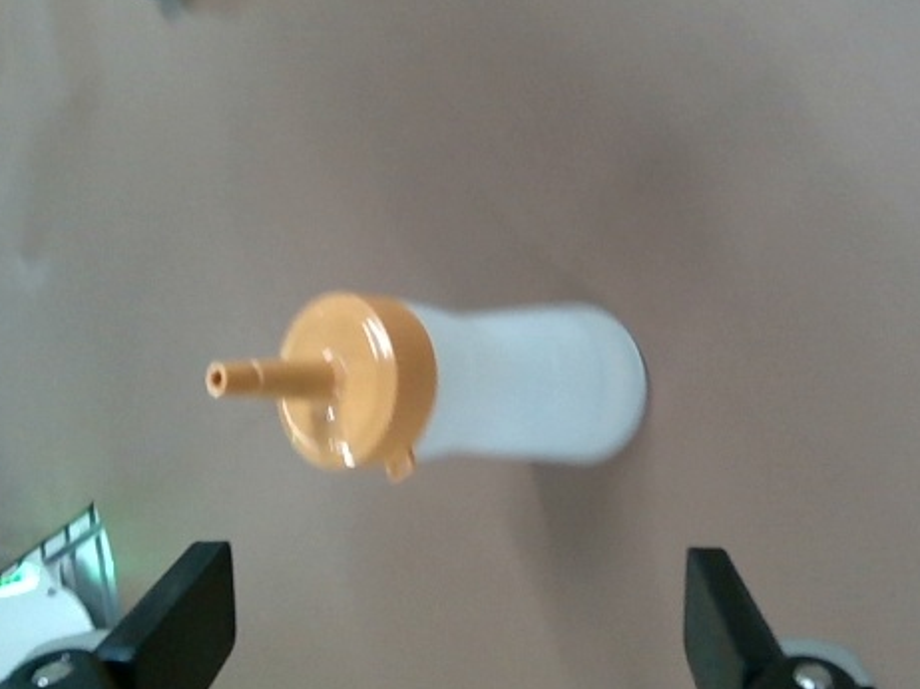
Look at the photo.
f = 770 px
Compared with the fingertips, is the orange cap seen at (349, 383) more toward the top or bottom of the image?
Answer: top
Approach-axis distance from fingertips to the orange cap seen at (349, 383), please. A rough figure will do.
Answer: 7 centimeters
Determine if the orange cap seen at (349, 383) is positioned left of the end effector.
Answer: yep
